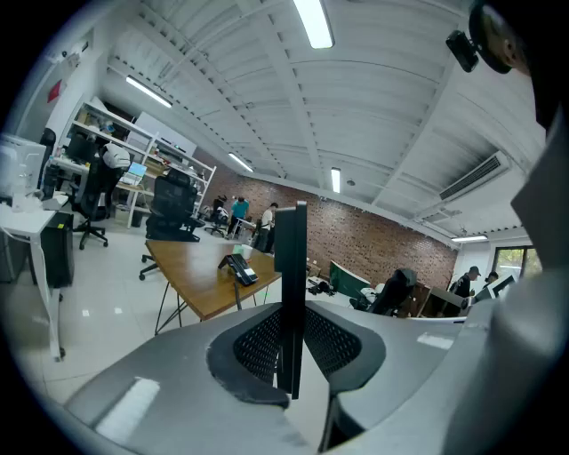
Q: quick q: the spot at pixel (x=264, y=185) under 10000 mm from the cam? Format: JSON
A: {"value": true}
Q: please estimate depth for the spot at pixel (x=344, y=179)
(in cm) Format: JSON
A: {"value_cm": 305.9}
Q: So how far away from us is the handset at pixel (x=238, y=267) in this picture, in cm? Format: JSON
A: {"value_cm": 61.7}
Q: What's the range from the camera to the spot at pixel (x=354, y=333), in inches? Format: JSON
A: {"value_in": 2.5}
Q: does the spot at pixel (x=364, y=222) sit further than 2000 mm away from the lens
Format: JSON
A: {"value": true}
